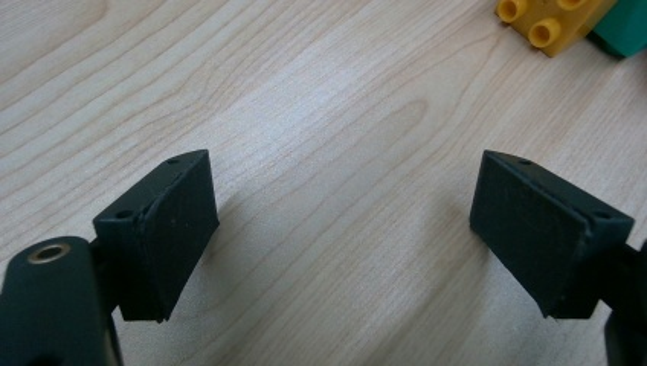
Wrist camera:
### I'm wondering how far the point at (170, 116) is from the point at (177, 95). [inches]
around 0.4 inches

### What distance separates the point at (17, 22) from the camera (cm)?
around 13.2 centimetres

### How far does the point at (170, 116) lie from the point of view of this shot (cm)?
around 11.5 centimetres

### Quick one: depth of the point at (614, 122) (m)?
around 0.117 metres

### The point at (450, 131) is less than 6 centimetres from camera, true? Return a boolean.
false

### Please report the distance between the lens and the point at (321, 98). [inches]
around 4.7 inches

